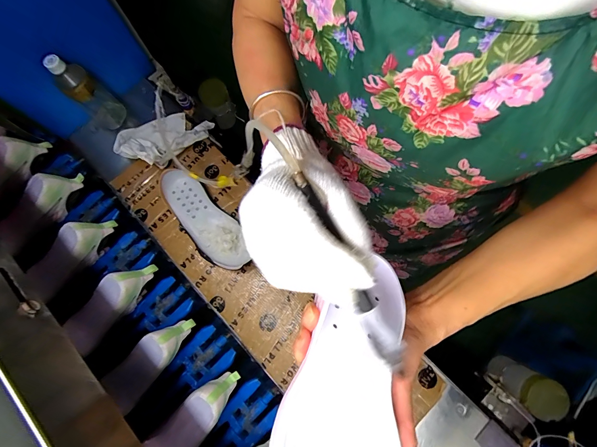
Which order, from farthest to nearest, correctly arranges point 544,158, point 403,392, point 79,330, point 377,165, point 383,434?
1. point 79,330
2. point 377,165
3. point 403,392
4. point 383,434
5. point 544,158

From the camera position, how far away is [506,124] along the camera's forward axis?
0.180m

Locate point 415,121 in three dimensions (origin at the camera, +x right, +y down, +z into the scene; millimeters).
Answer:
(79, -69, 204)

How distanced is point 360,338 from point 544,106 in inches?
8.02

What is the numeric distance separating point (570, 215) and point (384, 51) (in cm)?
24.5

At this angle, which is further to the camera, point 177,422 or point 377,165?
point 177,422

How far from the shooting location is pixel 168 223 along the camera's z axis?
2.113ft

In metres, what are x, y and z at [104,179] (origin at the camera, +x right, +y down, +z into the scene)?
(-0.452, -0.104, 0.704)

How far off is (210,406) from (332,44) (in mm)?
537

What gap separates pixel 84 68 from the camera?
575 millimetres

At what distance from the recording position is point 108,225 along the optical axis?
2.128 feet

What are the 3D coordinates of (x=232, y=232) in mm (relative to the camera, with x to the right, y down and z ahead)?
(-132, 18, 602)

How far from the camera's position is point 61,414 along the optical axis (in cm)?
55.1

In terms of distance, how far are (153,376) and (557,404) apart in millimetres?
714

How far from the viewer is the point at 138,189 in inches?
25.96

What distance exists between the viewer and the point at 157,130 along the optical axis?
2.203 ft

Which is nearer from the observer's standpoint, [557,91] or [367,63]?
[557,91]

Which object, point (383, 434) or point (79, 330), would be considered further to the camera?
point (79, 330)

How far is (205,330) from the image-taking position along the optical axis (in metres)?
0.623

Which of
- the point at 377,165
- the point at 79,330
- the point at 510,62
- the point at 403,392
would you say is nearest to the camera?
the point at 510,62

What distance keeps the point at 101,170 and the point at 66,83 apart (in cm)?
21.5

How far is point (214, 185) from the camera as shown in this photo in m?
0.489

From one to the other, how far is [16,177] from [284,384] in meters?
0.717
